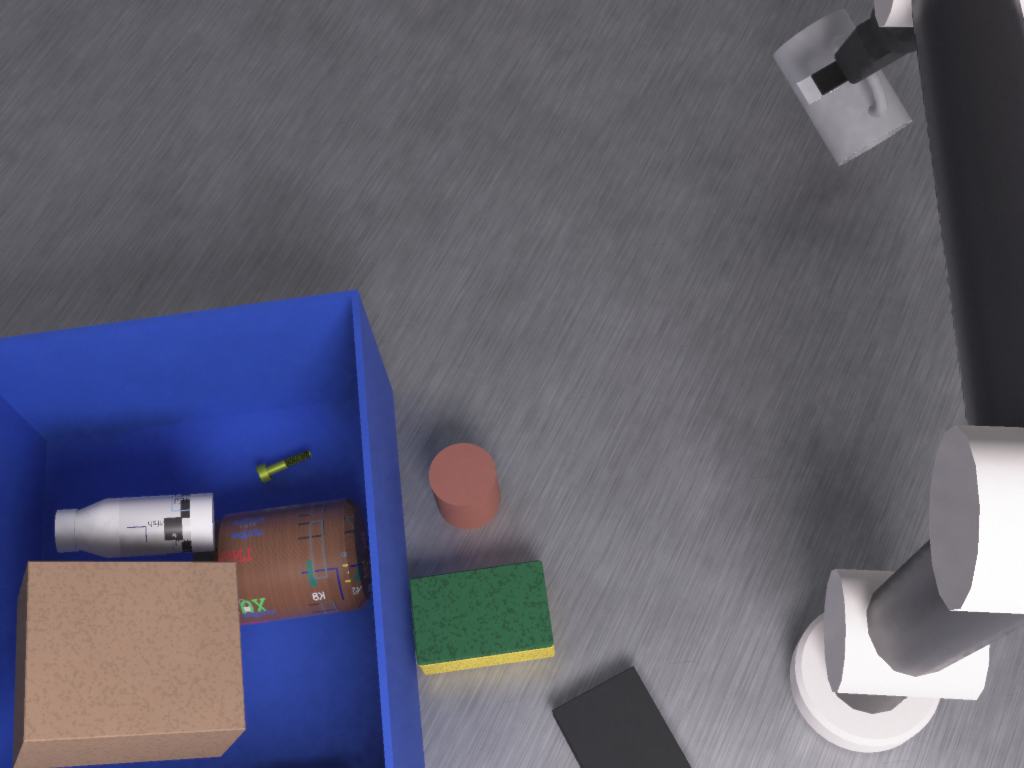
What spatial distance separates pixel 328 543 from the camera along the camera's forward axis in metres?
0.895

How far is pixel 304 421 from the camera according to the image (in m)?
1.032

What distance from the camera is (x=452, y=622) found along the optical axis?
914mm

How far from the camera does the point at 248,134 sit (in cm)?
117.1

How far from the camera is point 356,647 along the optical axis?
0.946m

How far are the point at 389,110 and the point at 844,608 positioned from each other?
2.164 ft

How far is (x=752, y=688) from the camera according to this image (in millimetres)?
917

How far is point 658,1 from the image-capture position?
1212 millimetres

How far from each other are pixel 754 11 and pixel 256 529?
0.698 m

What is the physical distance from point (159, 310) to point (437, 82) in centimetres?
34.3

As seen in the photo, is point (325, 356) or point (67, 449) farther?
point (67, 449)

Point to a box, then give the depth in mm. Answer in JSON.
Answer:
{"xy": [126, 662], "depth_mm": 779}

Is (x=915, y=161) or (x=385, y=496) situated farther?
(x=915, y=161)

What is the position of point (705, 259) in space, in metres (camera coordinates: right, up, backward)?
(0.170, 0.109, -1.080)

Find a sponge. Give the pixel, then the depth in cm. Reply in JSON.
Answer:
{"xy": [481, 617], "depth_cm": 91.4}

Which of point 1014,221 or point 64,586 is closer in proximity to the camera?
point 1014,221

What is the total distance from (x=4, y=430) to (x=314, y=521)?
263mm

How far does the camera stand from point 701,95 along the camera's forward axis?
115.8 centimetres

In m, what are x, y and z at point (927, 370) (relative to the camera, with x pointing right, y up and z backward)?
(0.345, 0.011, -1.021)
